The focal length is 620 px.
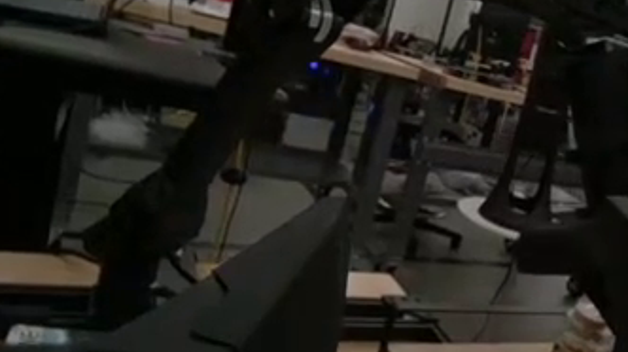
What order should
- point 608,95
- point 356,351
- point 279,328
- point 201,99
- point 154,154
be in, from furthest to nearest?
point 154,154
point 201,99
point 356,351
point 608,95
point 279,328

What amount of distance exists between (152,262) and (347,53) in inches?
69.33

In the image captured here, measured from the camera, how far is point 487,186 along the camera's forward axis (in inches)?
105.78

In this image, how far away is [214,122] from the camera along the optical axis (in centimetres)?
59.0

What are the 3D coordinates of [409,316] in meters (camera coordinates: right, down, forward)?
(0.128, 0.183, 0.814)

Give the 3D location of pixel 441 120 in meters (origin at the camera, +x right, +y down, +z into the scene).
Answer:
(0.557, -0.241, 2.612)

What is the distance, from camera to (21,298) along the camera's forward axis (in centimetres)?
69.4

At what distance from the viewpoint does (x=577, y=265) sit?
0.351 metres

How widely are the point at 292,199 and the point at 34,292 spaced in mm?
2800

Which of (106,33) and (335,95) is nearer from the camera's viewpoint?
(106,33)

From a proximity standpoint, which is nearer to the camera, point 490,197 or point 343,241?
point 343,241

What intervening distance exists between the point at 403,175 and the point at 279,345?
2794mm

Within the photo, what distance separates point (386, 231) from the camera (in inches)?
109.02

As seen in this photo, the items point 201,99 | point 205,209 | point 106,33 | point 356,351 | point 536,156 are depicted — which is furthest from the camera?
point 536,156

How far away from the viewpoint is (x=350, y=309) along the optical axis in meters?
0.803

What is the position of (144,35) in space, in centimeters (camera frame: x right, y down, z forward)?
(-35.1, -30.1, 135.1)

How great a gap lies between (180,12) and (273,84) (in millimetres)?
1115

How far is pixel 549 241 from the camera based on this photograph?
365mm

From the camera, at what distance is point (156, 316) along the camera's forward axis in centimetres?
7.1

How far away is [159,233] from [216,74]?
1.659 feet

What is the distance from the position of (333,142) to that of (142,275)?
7.968 ft

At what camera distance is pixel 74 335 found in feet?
2.136
